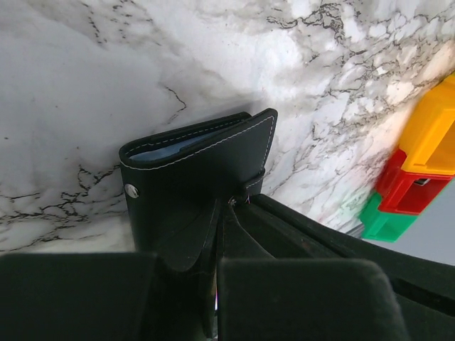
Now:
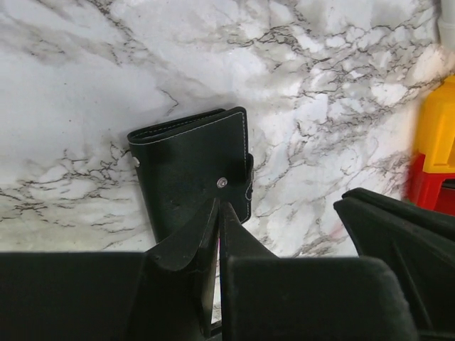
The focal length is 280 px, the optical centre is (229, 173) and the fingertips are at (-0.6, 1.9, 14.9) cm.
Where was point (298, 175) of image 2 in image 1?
[298, 180]
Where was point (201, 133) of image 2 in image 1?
[223, 147]
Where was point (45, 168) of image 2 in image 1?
out of view
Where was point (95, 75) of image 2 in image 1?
[56, 61]
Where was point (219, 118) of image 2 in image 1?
[249, 126]
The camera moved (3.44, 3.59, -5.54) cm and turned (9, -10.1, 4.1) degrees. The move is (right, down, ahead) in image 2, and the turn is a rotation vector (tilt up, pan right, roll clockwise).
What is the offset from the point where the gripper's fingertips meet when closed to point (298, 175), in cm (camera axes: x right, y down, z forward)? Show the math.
Same point in image 1: (298, 180)
Lens distortion: small
Without the rotation = (298, 180) rotated by (-9, 10.1, -4.1) degrees = (357, 219)
Disparity in x = 357 - 298 = 59 px
Pixels from centre = 357 - 229 = 128 px
Depth = (focal length × move right - pixels from centre × move ahead) / disparity = (280 × 3.44 - 128 × (-5.54)) / 59 = (963.2 - (-709.12)) / 59 = 1672.32 / 59 = 28.3 cm
Right of the camera ≈ 7.1 cm
Down from the camera ≈ 0.1 cm
Offset = (right, down, depth) - fingertips = (7.1, 0.1, 28.3) - (-0.6, 1.9, 14.9) = (7.7, -1.8, 13.4) cm
Between the fingers? no
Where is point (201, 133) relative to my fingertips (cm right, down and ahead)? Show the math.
Same point in image 1: (223, 147)
Lens distortion: small
Without the rotation = (223, 147) rotated by (-9, 10.1, -4.1) degrees = (272, 190)
Disparity in x = 272 - 201 = 71 px
Pixels from centre = 272 - 229 = 43 px
Depth = (focal length × move right - pixels from centre × move ahead) / disparity = (280 × 3.44 - 43 × (-5.54)) / 71 = (963.2 - (-238.22)) / 71 = 1201.42 / 71 = 16.9 cm
Right of the camera = (x - centre x) × depth / focal length = (201 - 229) × 16.9 / 280 = -1.7 cm
Down from the camera = (y - centre y) × depth / focal length = (133 - 173) × 16.9 / 280 = -2.4 cm
Offset = (right, down, depth) - fingertips = (-1.7, -2.4, 16.9) - (-0.6, 1.9, 14.9) = (-1.1, -4.3, 2.0) cm
Between the fingers? no
